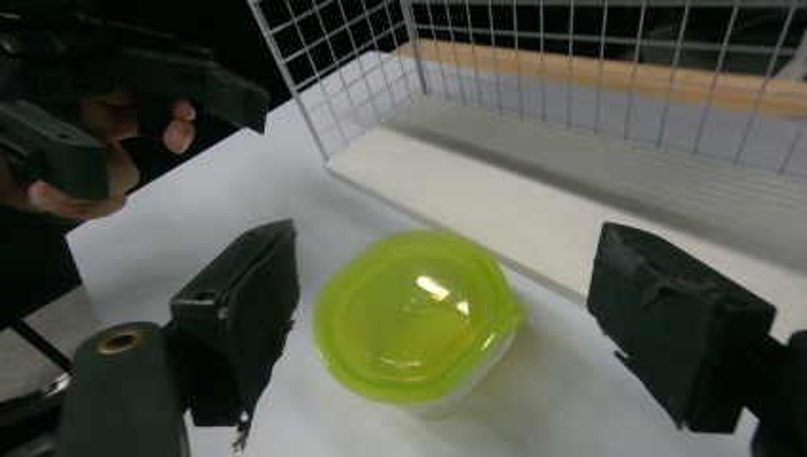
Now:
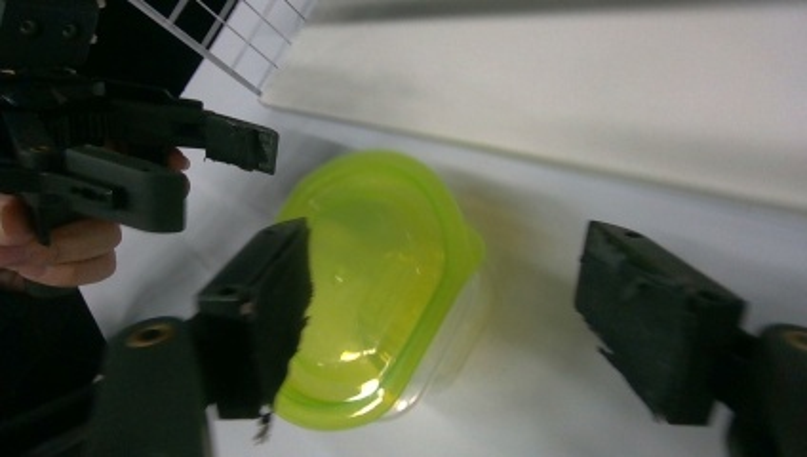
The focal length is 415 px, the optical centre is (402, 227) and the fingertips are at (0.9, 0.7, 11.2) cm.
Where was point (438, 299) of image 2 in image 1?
[477, 347]
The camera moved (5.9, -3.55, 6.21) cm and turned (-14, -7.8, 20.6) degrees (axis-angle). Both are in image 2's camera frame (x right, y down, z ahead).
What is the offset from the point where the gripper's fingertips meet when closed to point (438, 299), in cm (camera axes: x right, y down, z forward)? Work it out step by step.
In image 1: (477, 347)
Lens distortion: small
Without the rotation = (477, 347) rotated by (14, 7.8, -20.6) degrees = (553, 203)
Disparity in x = 553 - 438 = 115 px
Pixels from centre = 553 - 402 = 151 px
Depth = (focal length · move right - pixels from centre · move ahead) / disparity = (415 · 5.9 - 151 · 6.21) / 115 = (2448.5 - 937.71) / 115 = 1510.79 / 115 = 13.1 cm
Right of the camera = (x - centre x) · depth / focal length = (438 - 402) · 13.1 / 415 = 1.1 cm
Down from the camera = (y - centre y) · depth / focal length = (299 - 227) · 13.1 / 415 = 2.3 cm
Offset = (right, down, depth) - fingertips = (1.1, 2.3, 13.1) - (0.9, 0.7, 11.2) = (0.2, 1.6, 1.9) cm
Would the fingertips close on that exact spot? no
